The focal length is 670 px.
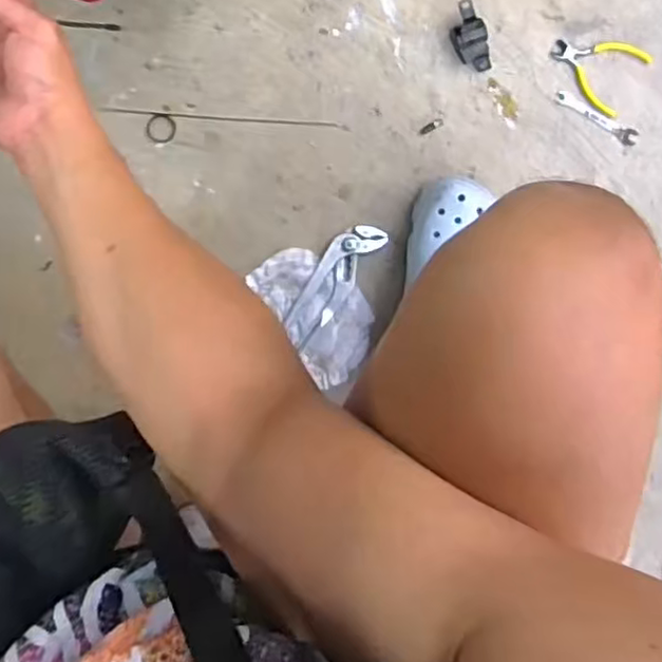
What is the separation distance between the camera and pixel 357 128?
0.792m

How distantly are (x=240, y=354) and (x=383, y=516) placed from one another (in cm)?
15.1

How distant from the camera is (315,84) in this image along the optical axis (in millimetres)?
792

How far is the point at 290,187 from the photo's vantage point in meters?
0.816

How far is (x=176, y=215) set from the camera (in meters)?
0.827

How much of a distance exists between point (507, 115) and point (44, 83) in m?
0.523

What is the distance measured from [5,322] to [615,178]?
2.486ft

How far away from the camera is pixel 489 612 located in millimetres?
247

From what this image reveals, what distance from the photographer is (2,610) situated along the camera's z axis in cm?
43.8

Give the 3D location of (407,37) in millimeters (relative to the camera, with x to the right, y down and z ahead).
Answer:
(93, -360, 782)

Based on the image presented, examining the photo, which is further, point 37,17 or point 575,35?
point 575,35

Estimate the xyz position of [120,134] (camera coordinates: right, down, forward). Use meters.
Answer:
(-0.249, -0.237, 0.814)

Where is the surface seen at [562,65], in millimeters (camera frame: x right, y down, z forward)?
(286, -328, 774)

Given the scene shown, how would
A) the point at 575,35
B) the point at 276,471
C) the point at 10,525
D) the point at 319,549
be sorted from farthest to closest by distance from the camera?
the point at 575,35 > the point at 10,525 > the point at 276,471 > the point at 319,549

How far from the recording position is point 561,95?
0.777m

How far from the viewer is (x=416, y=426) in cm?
31.5

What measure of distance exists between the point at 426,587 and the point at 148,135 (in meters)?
0.682

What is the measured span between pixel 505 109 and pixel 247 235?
0.350 m

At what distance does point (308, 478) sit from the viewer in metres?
0.321

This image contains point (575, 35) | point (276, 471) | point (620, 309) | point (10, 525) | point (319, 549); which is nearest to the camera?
point (620, 309)

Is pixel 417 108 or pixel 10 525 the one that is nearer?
pixel 10 525

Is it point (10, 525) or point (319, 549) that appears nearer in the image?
point (319, 549)

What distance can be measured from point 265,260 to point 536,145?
35.9cm
